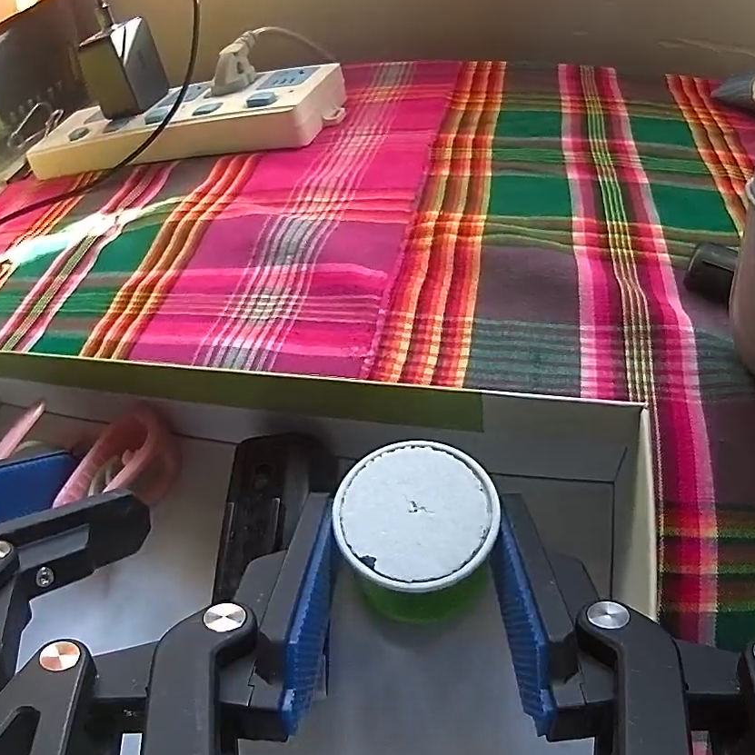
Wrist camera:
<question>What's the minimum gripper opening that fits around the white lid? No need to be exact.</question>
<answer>33 millimetres.</answer>
